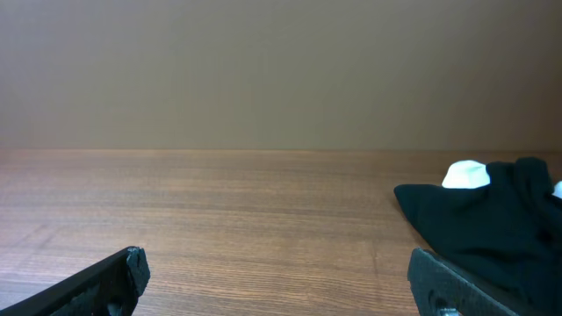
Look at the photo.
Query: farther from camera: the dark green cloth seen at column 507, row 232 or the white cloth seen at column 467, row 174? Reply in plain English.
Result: The white cloth, by depth.
